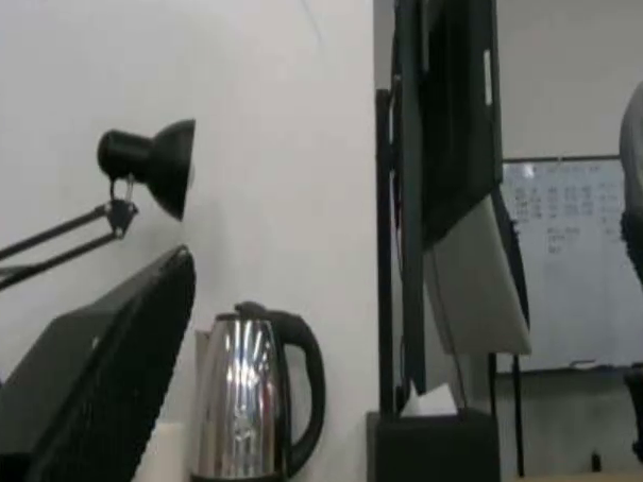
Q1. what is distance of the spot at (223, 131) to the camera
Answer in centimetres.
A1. About 101.2 cm

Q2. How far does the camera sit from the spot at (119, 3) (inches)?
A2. About 40.9 in

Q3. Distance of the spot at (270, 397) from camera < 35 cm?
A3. Nope

